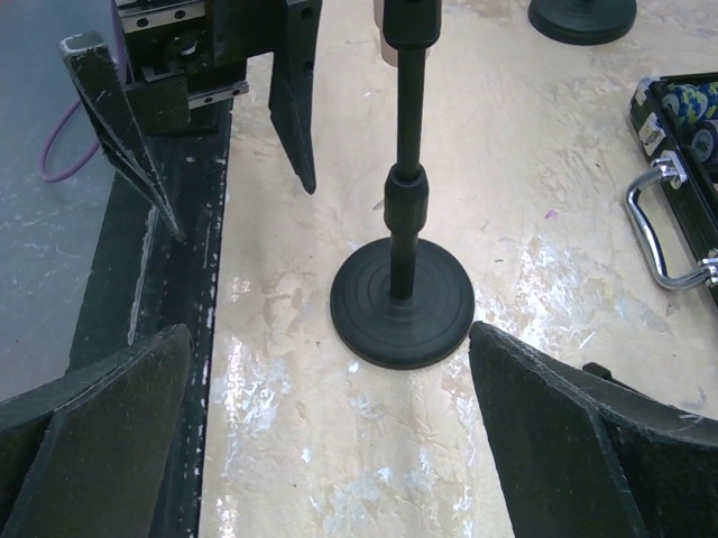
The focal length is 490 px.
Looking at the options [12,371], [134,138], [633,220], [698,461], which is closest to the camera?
[698,461]

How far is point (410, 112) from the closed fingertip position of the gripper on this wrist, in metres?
0.122

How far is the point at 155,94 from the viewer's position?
0.287 meters

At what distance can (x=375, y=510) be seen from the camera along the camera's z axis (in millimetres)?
308

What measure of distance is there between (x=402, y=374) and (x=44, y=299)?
0.989 feet

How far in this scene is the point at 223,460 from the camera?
1.071 ft

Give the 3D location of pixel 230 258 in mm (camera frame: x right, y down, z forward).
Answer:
(-110, -9, 411)

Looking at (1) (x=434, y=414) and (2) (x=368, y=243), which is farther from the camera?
(2) (x=368, y=243)

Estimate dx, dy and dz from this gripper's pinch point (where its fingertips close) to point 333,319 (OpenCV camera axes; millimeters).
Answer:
(-9, 11, 224)

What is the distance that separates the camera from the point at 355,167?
45.7 cm

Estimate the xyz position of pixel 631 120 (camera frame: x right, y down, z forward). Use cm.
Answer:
(25.2, -13.8, 46.6)

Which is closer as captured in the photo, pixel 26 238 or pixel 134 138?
pixel 134 138

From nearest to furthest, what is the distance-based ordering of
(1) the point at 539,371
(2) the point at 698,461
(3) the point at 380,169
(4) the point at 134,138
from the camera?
(2) the point at 698,461 < (1) the point at 539,371 < (4) the point at 134,138 < (3) the point at 380,169

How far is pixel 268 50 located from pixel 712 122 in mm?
352

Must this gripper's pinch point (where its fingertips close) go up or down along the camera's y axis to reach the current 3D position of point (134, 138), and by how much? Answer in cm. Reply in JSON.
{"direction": "up", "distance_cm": 10.1}

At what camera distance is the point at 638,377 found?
0.345m

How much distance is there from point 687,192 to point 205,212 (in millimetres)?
395

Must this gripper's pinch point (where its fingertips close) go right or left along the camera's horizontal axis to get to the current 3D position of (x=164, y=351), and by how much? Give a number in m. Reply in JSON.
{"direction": "left", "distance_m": 0.042}

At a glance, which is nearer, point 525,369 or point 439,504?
point 525,369

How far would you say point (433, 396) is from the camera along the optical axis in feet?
1.130

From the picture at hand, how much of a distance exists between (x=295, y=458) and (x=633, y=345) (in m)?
0.252

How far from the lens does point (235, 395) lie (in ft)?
1.147

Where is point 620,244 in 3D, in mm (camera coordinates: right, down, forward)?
(209, -19, 401)

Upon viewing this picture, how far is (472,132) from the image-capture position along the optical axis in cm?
47.2

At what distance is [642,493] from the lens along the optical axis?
0.223 ft

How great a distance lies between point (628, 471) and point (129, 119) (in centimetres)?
27.1

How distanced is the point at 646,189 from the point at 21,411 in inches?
18.48
